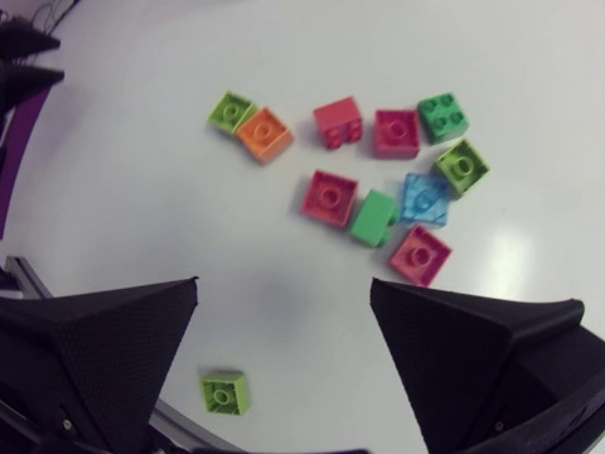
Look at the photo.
Query: Which is farther from the spot the photo was taken from, the lone lime brick near (224, 391) or the point at (98, 266)?
Result: The point at (98, 266)
Query: Calculate the distance from the point at (374, 273) to the lone lime brick near (224, 391). Say it as you would aloud.
Result: Fifteen centimetres
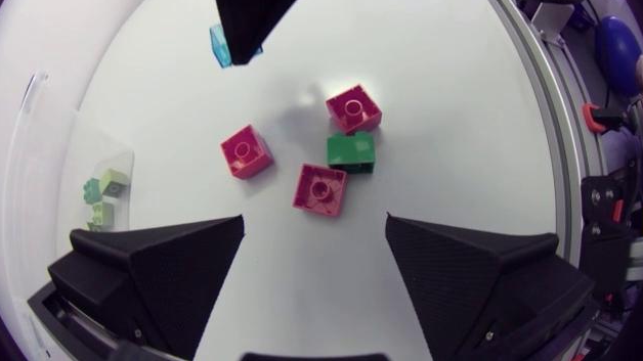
Query: Calculate the distance from the point at (174, 282) to the green brick near (352, 149). Say it as you would aloud.
Result: Thirteen centimetres
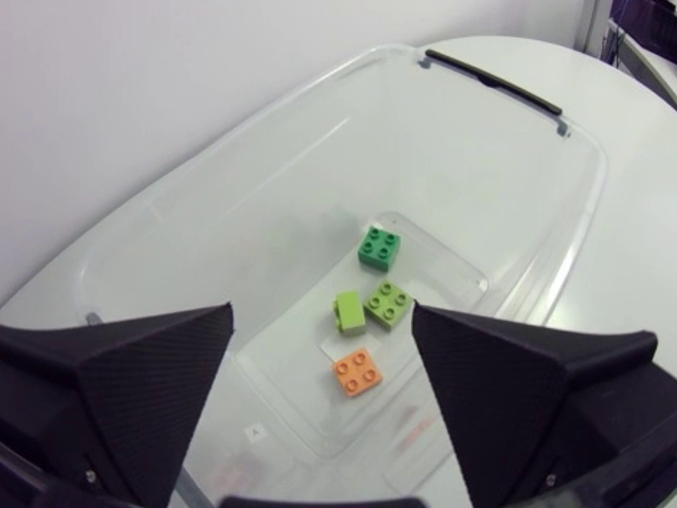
Query: Calculate the distance from the green bricks near (378, 248) to the orange brick near (360, 370). Say it as you would aloud.
Result: Eleven centimetres
